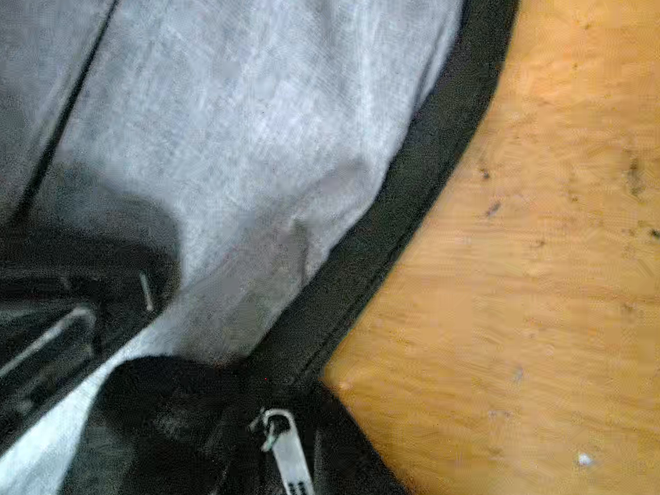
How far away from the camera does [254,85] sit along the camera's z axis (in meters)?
0.080

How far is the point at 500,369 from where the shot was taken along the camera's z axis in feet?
0.314

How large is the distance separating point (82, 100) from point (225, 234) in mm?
39

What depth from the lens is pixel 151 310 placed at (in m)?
0.072

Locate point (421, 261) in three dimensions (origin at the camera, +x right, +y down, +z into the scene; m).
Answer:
(0.023, 0.003, 0.097)

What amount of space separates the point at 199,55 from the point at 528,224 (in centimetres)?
8.7

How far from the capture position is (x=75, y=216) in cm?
6.8

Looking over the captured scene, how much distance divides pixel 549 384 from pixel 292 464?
0.066m

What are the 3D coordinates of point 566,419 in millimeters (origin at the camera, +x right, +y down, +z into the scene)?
(56, 39, 95)

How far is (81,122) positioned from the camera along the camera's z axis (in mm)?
65

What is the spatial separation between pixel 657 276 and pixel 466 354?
0.145ft

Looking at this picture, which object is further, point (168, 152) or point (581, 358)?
point (581, 358)

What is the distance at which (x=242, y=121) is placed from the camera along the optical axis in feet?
0.261

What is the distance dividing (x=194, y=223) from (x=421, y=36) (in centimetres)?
6.8

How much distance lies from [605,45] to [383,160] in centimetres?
5.6

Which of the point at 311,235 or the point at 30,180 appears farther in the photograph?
the point at 311,235

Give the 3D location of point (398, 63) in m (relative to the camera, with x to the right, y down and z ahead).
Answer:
(0.015, -0.041, 0.088)

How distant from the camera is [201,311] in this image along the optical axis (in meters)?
0.083

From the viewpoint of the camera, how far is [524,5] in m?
0.097

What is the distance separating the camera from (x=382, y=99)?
3.48 inches

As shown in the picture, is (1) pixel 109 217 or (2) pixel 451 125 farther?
(2) pixel 451 125
